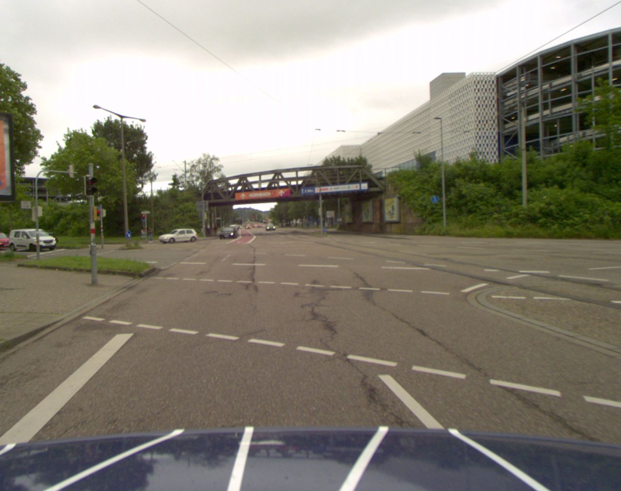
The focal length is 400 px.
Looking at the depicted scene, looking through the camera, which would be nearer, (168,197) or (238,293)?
(238,293)

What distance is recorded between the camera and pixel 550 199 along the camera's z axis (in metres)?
31.0

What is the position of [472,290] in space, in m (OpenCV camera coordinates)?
(3.59, 1.01, 9.90)

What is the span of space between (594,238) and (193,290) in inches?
1104

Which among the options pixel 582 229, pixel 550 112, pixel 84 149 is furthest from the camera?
pixel 550 112

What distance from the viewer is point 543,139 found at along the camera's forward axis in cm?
7293

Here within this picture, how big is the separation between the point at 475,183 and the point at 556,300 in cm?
3123

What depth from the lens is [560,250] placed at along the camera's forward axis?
19.8 metres

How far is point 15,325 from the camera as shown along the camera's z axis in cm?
642

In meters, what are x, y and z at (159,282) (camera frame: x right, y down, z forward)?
(-4.87, 1.18, 12.10)

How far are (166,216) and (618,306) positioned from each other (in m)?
53.5

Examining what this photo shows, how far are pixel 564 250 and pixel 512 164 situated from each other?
1971 cm

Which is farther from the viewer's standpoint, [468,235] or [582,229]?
[468,235]

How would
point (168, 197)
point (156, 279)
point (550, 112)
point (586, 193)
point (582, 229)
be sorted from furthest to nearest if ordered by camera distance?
point (550, 112) → point (168, 197) → point (586, 193) → point (582, 229) → point (156, 279)

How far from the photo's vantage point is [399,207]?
4308 cm

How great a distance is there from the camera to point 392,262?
634 inches

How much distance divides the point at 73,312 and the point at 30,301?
6.47ft

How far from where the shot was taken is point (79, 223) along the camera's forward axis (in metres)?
59.8

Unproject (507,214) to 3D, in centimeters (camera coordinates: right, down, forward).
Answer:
(1472, -250, 3346)

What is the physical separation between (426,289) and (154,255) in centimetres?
1767

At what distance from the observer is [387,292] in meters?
9.70

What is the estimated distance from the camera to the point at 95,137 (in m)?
42.6

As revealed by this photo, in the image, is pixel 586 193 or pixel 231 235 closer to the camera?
pixel 586 193
